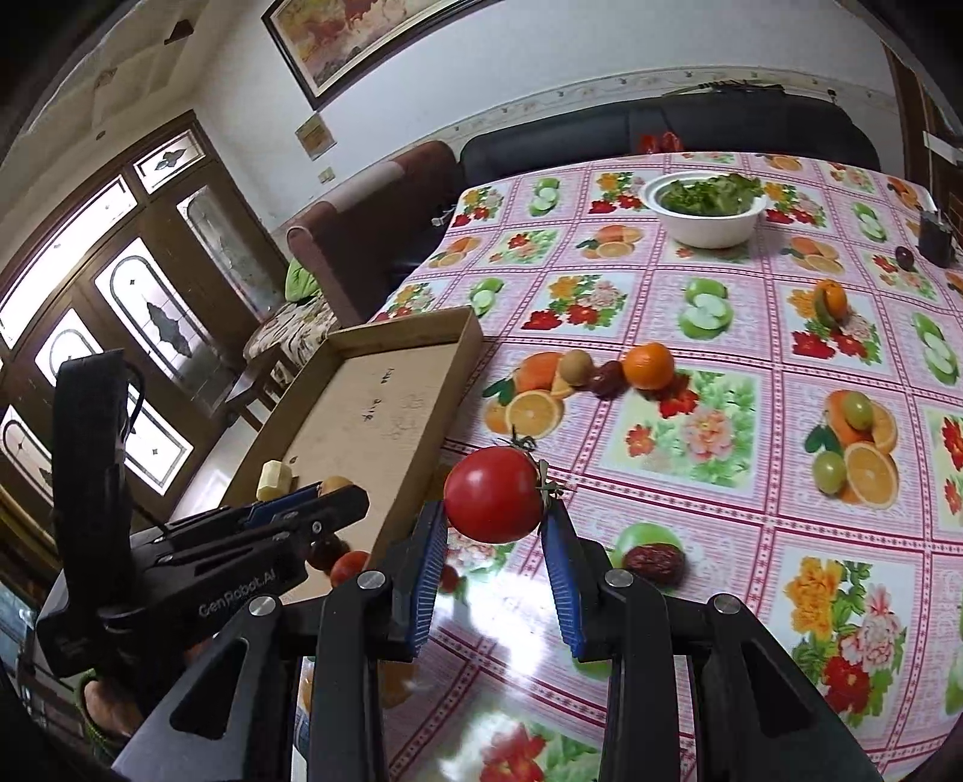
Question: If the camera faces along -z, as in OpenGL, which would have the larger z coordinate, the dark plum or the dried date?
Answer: The dried date.

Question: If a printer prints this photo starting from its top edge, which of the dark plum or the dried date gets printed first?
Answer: The dark plum.

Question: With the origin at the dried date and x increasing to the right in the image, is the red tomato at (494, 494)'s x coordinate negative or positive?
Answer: Negative.

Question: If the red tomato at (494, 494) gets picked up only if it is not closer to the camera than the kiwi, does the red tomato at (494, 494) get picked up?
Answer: No.

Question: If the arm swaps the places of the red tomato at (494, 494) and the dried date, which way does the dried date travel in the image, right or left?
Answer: Left.

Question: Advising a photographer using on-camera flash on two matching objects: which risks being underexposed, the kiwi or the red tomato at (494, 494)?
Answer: The kiwi.

